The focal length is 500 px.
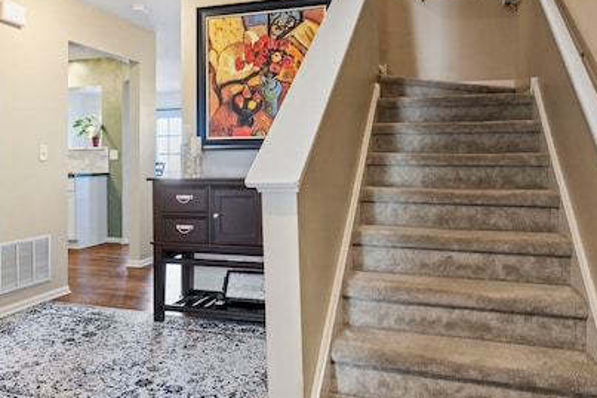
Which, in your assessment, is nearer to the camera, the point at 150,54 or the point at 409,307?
the point at 409,307

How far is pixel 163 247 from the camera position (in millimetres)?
3442

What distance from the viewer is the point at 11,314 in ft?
11.7

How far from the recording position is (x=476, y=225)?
2.44 meters

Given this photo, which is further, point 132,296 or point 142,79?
point 142,79

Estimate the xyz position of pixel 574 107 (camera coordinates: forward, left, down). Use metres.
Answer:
(2.14, -1.16, -0.39)

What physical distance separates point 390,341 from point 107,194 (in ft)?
18.2

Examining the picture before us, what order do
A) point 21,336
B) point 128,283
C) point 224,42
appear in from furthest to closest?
point 128,283 → point 224,42 → point 21,336

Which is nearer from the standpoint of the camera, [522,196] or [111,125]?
[522,196]

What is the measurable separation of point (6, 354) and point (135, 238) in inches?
92.3

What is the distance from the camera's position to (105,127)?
6.32m

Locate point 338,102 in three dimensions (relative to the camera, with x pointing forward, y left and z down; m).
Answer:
(2.22, -0.18, -0.44)

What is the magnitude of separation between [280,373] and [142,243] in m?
3.84

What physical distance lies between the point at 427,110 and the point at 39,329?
9.45 feet

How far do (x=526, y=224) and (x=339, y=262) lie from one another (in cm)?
91

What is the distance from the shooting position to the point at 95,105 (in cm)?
781

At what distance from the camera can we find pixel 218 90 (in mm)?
3770

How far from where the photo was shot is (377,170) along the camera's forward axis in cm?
276

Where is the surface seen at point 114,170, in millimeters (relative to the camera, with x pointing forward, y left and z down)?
(6659, 2523, -391)

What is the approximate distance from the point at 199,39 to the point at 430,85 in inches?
70.7

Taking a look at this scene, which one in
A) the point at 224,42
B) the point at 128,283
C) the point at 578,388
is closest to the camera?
the point at 578,388

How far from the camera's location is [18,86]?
3.56 metres

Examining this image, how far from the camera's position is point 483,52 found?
4123mm
